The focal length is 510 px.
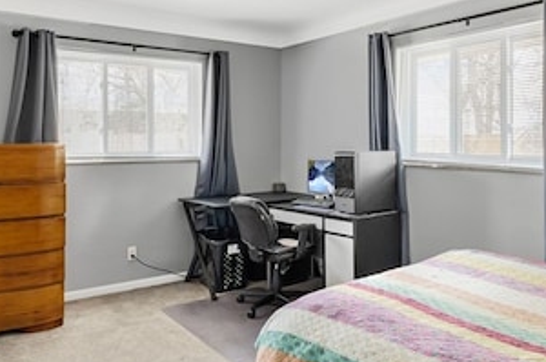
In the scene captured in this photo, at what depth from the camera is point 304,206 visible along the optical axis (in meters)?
4.22

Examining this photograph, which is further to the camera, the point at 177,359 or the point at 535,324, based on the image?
the point at 177,359

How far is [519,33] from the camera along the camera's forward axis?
3.20 m

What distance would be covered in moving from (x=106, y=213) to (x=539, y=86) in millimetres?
3483

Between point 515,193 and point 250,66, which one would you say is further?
point 250,66

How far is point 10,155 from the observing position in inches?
140

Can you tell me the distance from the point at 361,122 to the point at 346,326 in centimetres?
278

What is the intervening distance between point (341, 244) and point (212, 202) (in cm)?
128

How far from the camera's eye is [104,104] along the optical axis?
4487 millimetres

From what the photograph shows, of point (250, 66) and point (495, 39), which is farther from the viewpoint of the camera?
point (250, 66)

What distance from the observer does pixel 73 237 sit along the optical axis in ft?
14.2

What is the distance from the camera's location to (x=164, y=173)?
4.74m

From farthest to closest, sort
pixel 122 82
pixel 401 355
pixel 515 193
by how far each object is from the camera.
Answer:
pixel 122 82 > pixel 515 193 > pixel 401 355

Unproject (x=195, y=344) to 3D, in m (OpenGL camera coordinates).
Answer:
(-0.49, -1.04, -3.46)

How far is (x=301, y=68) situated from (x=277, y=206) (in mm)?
1513

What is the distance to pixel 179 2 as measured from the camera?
13.5 ft

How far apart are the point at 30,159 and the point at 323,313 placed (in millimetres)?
2567

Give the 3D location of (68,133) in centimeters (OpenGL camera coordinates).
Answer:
(-169, 41, -433)

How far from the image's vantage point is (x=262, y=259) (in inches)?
156

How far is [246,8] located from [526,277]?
3.07m

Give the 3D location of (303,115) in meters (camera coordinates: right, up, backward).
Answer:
(0.31, 0.67, -5.07)

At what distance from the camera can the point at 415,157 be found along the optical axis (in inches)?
158

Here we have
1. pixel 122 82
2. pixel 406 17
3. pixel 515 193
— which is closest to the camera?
pixel 515 193
